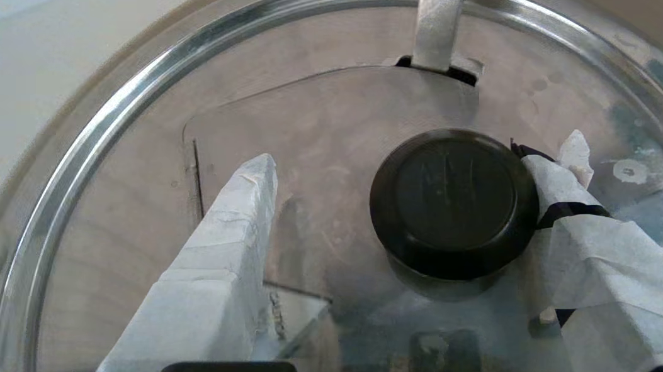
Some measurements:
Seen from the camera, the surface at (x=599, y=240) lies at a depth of 8.3 centimetres.
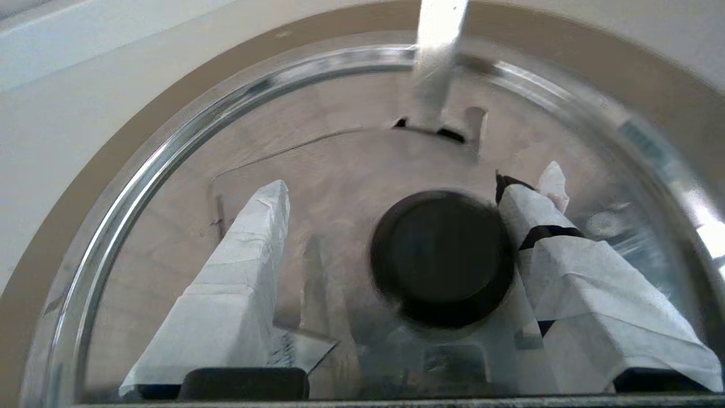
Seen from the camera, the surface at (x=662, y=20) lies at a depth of 15.3 centimetres.
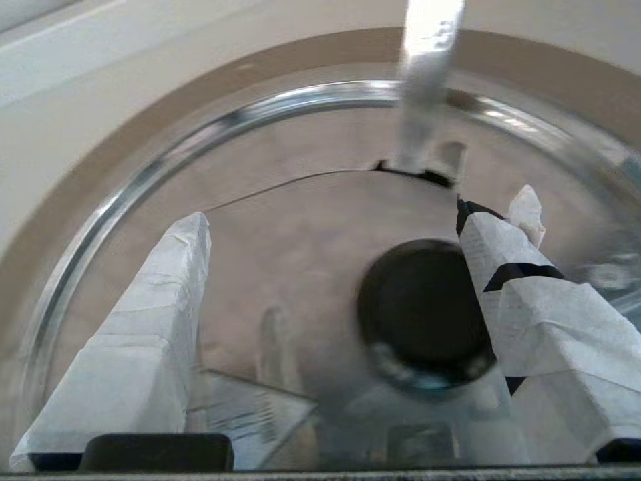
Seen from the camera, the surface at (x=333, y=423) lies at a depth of 13.2 centimetres.
